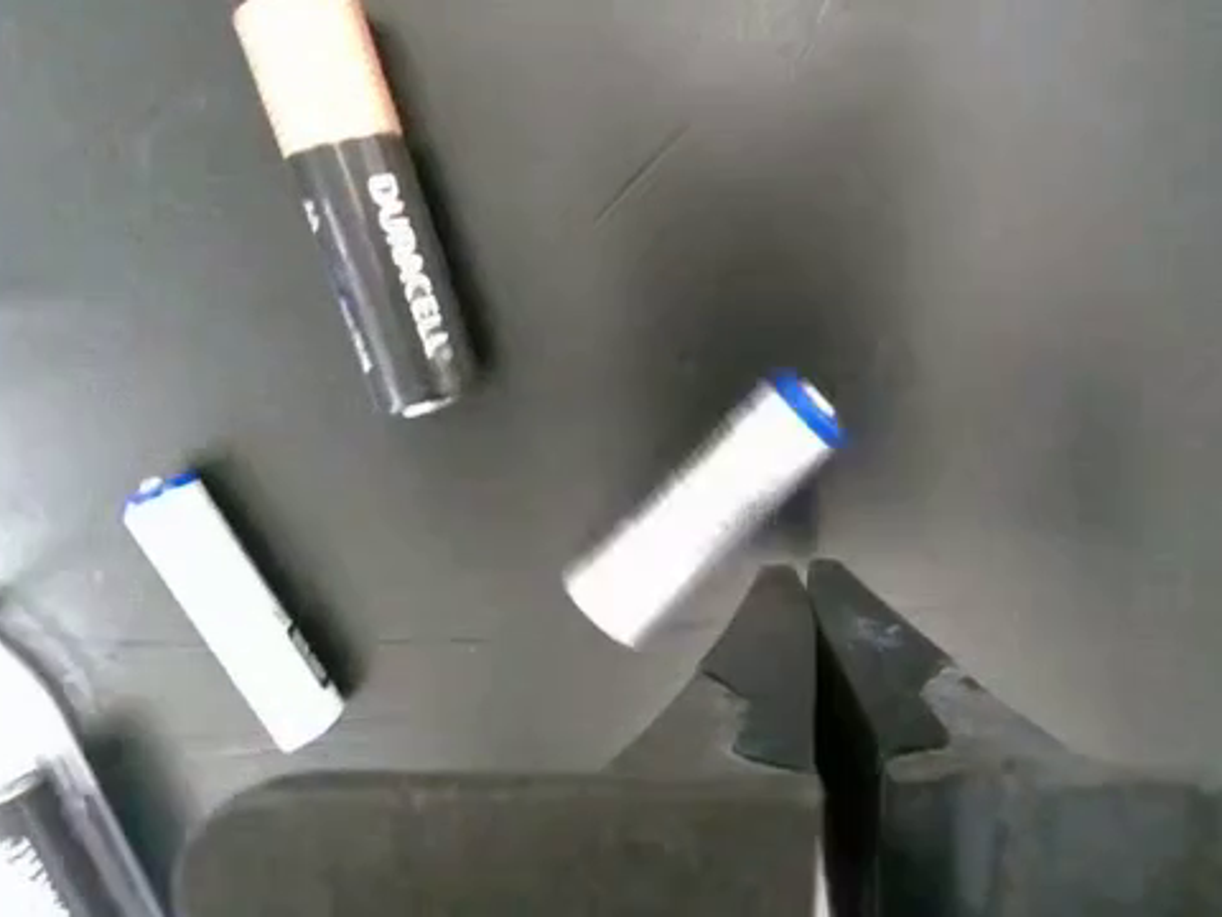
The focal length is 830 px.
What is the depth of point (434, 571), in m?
0.123
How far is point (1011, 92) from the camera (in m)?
0.102
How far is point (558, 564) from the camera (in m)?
0.122
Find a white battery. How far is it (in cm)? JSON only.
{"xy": [240, 607], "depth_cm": 11.6}
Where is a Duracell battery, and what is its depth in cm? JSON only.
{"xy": [367, 215], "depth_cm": 10.0}
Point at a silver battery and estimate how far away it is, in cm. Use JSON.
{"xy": [701, 513], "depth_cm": 11.6}
